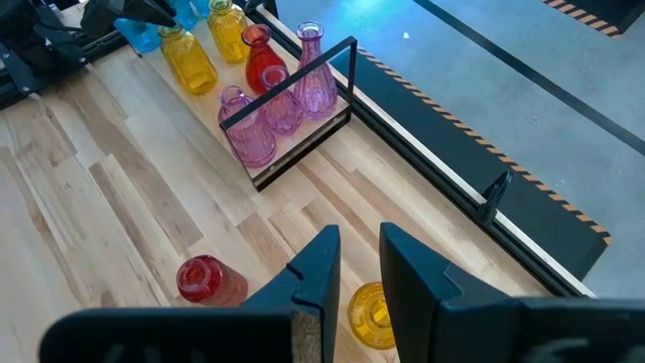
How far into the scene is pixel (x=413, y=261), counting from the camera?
It's roughly 3.0 inches from the lens.
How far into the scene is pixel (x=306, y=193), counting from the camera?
It's roughly 20.4 inches from the lens.
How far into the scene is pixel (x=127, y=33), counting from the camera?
It's roughly 22.1 inches from the lens.
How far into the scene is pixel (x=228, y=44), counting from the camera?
It's roughly 21.5 inches from the lens.
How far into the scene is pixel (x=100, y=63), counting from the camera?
It's roughly 25.2 inches from the lens.
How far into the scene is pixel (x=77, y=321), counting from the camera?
It's roughly 1.4 inches from the lens.
